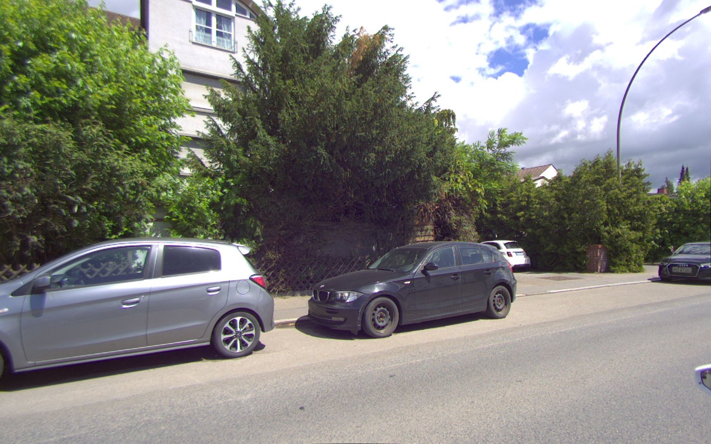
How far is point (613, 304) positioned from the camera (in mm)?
7934

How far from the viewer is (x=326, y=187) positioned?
953 centimetres

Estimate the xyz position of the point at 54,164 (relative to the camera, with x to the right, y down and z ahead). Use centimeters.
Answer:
(-520, -100, 624)

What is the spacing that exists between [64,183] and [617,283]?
50.4 ft

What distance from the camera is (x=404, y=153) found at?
328 inches

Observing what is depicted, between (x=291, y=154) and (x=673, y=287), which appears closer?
(x=291, y=154)

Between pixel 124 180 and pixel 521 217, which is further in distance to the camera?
pixel 521 217

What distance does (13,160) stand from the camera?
20.0 ft

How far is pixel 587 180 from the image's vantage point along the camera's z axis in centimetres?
1632

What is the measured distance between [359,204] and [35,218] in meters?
6.94

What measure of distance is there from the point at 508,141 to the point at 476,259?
8.63 metres

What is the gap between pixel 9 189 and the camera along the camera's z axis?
612 centimetres

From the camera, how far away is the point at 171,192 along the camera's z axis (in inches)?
341

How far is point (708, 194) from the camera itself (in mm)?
20359

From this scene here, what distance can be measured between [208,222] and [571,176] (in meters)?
15.7

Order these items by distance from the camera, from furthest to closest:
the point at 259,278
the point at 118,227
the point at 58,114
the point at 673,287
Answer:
the point at 673,287
the point at 118,227
the point at 58,114
the point at 259,278

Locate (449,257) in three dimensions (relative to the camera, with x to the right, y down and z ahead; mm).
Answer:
(1674, 578, 6670)

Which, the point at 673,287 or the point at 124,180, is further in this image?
the point at 673,287

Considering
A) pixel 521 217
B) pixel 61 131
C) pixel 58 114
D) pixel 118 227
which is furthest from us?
pixel 521 217

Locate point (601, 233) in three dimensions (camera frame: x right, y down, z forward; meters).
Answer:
(10.50, 0.36, 15.76)

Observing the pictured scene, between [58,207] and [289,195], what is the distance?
172 inches

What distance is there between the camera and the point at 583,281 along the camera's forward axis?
1198 cm

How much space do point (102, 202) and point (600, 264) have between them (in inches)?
716
